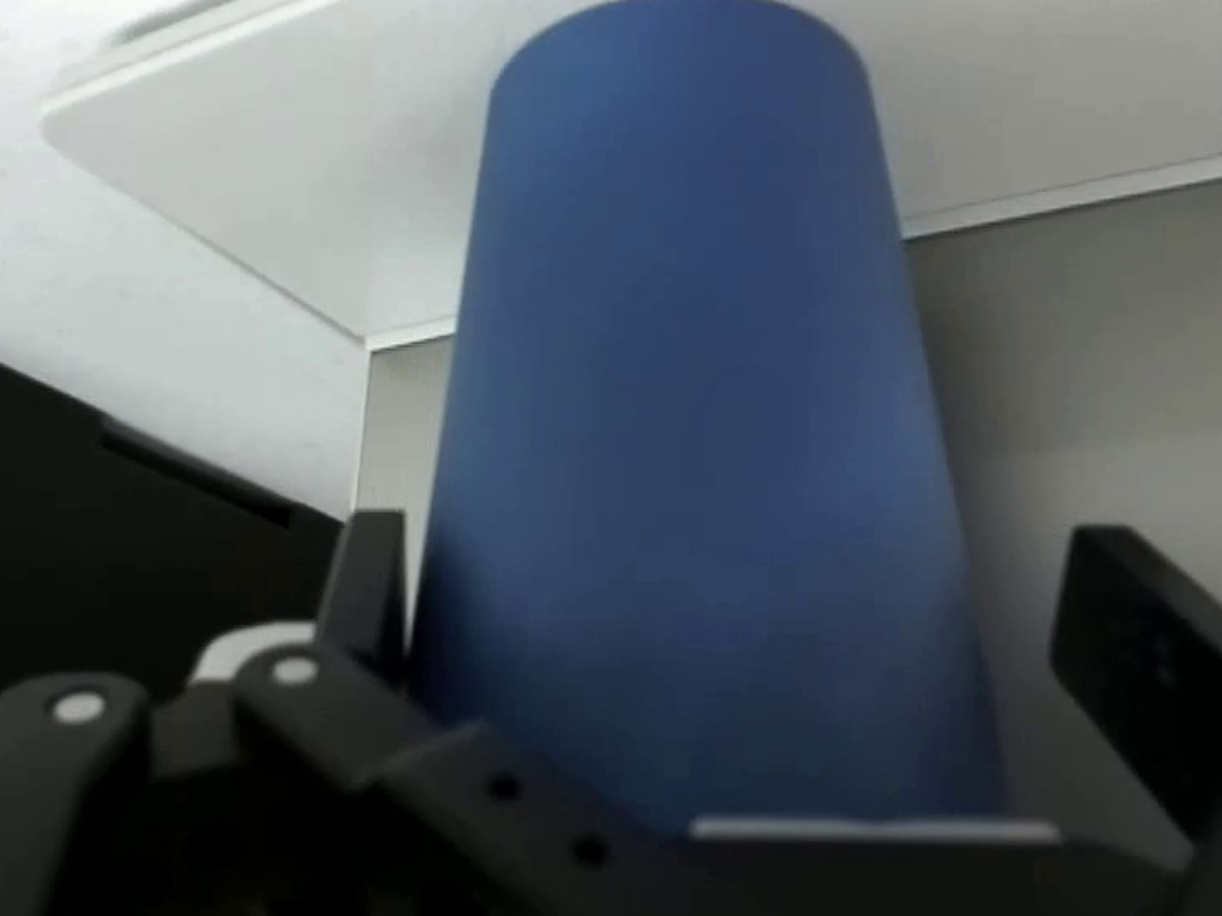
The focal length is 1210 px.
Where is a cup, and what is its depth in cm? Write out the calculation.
Pixel: (688, 323)
Endpoints: (445, 419), (932, 401)
Span in the image = √((932 − 445)² + (419 − 401)²) = 487 px
Real span ≈ 6.2 cm
Depth = focal length × real span / span in the image = 1210 × 6.2 / 487 = 15.4 cm
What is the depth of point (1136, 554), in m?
0.14
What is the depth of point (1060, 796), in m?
0.18
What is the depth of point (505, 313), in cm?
15.6
